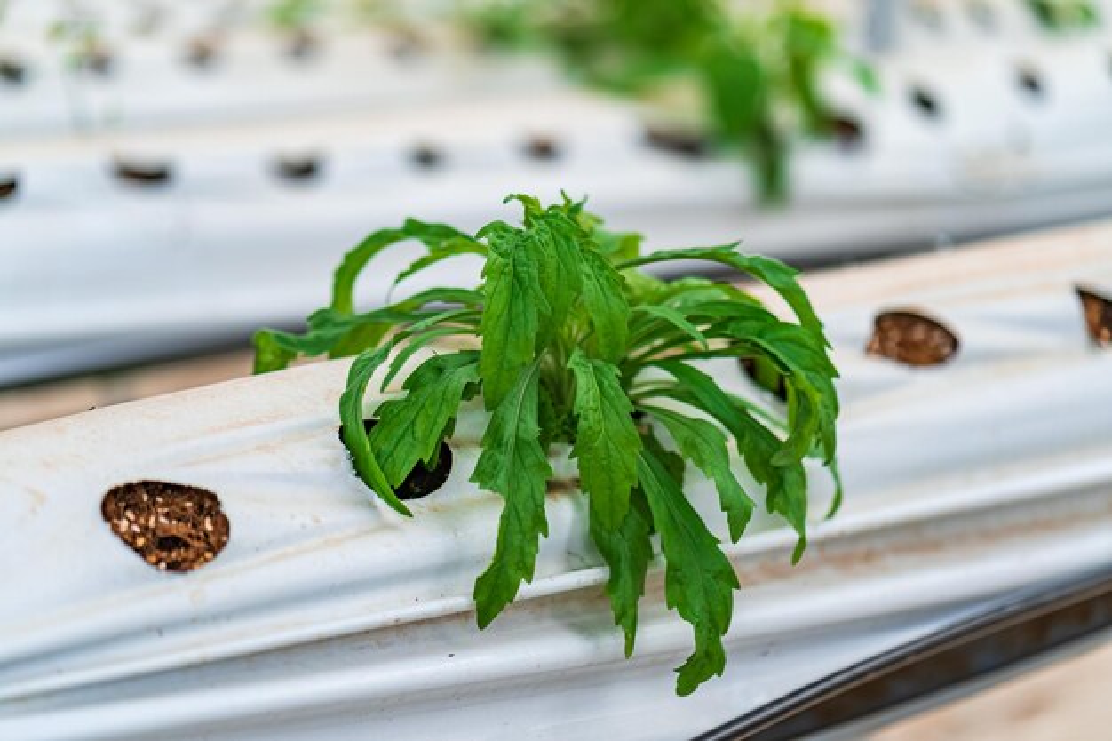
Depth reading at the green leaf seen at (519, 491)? 0.933 m
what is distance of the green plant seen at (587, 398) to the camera 0.932 m
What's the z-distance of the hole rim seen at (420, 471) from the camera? 0.989 m
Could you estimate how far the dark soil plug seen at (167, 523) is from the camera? 0.947 m
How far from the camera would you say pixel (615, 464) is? 0.934 m
